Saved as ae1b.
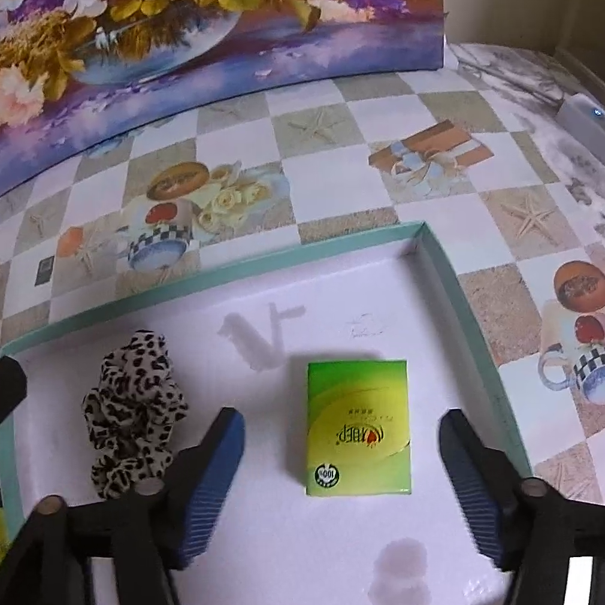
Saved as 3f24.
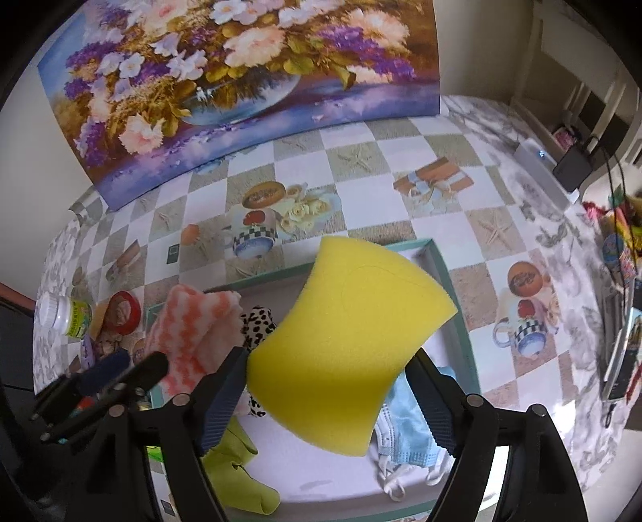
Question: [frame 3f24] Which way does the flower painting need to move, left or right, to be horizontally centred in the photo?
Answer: Right.

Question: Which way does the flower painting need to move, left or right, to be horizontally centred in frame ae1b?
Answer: Right.

